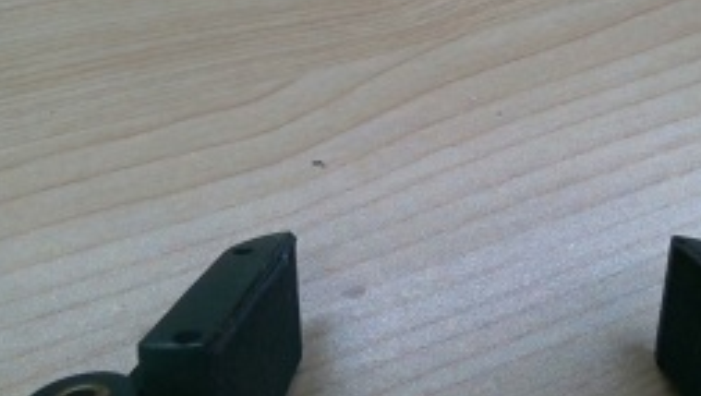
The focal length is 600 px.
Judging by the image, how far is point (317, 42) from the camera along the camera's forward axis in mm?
152

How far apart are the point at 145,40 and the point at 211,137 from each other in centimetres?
3.7

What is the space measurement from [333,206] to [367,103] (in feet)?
0.092

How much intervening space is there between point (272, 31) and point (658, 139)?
0.312 feet

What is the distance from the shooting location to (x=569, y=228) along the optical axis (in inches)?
4.63

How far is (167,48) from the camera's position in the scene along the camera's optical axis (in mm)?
155

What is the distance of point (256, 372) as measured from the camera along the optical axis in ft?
0.249

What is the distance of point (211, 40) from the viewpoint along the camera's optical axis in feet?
0.509

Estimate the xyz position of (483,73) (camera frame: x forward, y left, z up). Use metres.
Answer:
(0.142, -0.032, 0.029)

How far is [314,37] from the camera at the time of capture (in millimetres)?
153

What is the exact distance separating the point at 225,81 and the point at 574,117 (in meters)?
0.081

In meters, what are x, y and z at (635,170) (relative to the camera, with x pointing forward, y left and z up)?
(0.123, -0.061, 0.006)

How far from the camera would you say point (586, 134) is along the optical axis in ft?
0.426

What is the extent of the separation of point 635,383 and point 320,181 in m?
0.073

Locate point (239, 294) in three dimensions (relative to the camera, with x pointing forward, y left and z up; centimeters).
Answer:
(7.5, 1.3, -1.2)

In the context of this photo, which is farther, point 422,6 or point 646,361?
point 422,6

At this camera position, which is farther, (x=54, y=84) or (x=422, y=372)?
(x=54, y=84)

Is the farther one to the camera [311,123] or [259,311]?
[311,123]

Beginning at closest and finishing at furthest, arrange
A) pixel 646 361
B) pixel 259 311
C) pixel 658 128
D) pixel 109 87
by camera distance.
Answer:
pixel 259 311 < pixel 646 361 < pixel 658 128 < pixel 109 87

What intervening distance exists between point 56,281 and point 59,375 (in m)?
0.019

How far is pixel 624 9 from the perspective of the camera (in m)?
0.150

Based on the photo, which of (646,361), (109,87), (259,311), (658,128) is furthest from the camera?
(109,87)

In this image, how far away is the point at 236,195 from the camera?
0.129m
